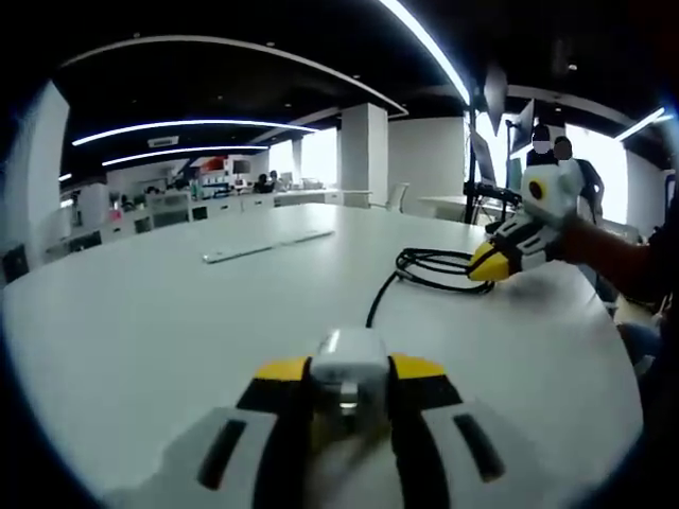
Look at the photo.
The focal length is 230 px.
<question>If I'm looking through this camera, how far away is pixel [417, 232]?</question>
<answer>55.9 cm</answer>
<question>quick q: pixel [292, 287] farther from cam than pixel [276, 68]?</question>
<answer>no</answer>
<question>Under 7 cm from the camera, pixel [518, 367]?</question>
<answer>no</answer>
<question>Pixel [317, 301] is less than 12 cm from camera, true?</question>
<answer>no</answer>
